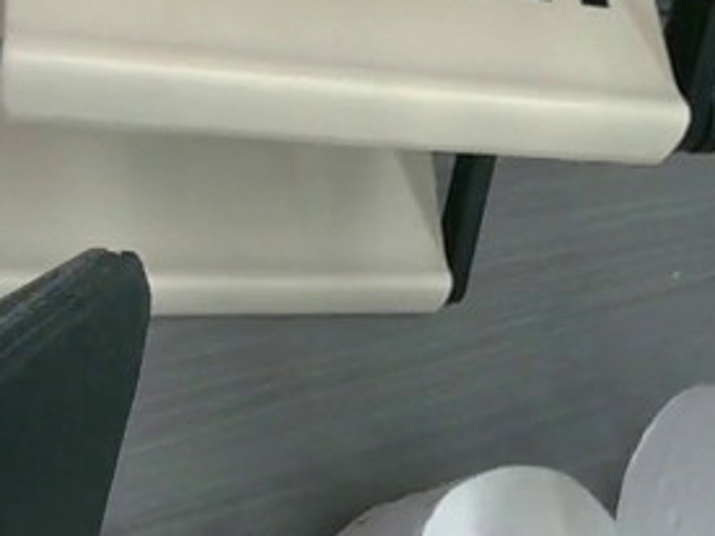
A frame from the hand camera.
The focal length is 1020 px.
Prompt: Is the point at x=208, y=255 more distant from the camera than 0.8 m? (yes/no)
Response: no

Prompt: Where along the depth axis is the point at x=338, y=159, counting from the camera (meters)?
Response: 0.534 m

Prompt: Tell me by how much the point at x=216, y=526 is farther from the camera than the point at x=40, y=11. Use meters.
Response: 0.201 m

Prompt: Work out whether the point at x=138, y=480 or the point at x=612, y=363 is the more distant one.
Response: the point at x=612, y=363

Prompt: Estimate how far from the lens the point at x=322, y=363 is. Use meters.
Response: 0.524 m

